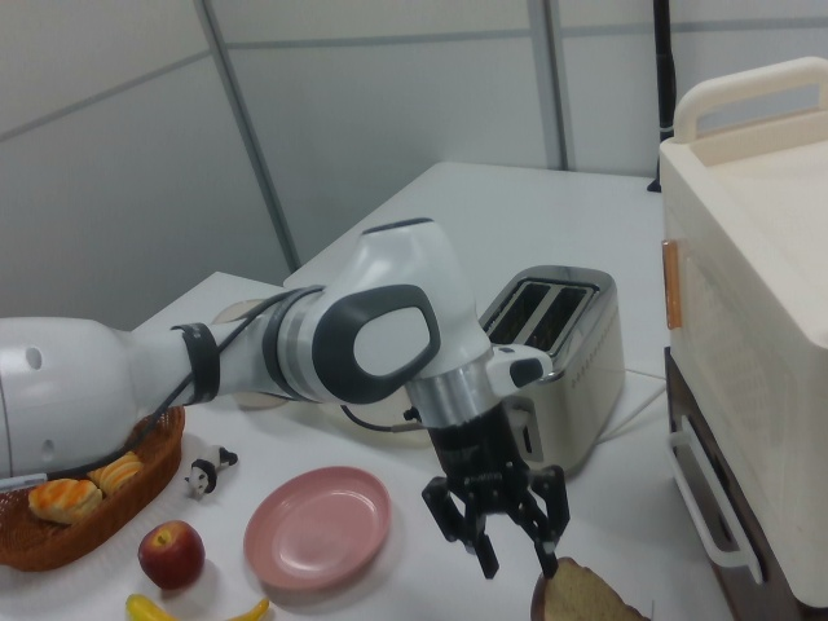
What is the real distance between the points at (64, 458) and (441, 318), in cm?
30.8
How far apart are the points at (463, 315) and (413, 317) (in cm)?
6.3
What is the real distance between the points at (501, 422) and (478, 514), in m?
0.103
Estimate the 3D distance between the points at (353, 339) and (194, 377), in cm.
14.6
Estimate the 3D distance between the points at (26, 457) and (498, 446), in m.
0.383
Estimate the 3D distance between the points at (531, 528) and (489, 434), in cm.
10.3
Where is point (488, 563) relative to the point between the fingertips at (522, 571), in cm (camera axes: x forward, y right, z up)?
0.7, -3.2, 0.5
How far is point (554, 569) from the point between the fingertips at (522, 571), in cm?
3.9
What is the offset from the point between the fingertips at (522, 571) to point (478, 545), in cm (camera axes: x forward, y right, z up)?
0.3, -4.2, 2.4
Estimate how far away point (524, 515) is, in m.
0.715
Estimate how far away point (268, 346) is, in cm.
66.3
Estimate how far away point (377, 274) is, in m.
0.634
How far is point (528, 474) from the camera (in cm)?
71.1
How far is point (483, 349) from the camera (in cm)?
68.6
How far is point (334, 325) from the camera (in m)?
0.600
